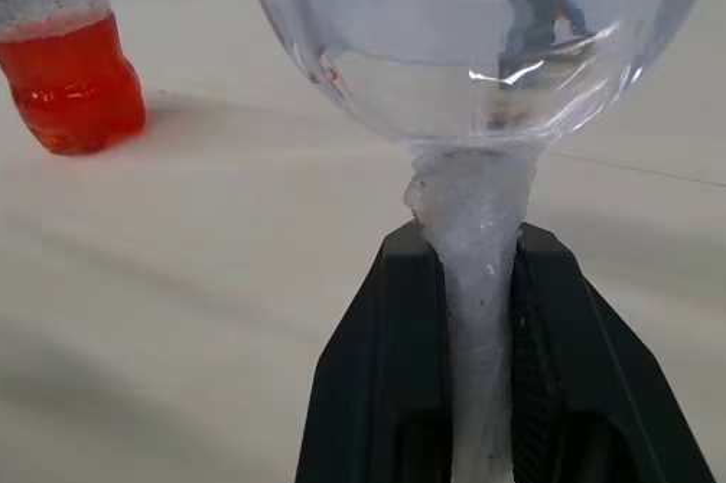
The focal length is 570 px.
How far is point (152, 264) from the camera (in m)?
0.218
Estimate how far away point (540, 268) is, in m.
0.074
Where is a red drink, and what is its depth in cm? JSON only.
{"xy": [75, 88], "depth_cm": 30.0}
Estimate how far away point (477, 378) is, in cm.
7.5
